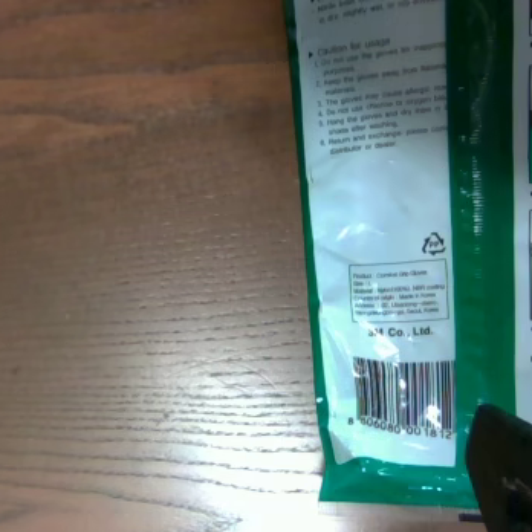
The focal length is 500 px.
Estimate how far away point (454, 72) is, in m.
0.17
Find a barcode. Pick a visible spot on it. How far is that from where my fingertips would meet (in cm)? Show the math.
Where the fingertips would meet: at (206, 455), depth ~ 9.5 cm
Barcode: at (404, 390), depth ~ 19.0 cm
Forward = object depth - fingertip depth = 19.0 - 9.5 = 9.5 cm
Right of the fingertips ~ 7.6 cm
Down from the fingertips ~ 1.0 cm
Distance = sqrt(forward**2 + right**2 + down**2) = sqrt(9.5**2 + 7.6**2 + 1.0**2) = 12.2 cm
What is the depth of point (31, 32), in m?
0.21
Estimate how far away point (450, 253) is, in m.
0.18
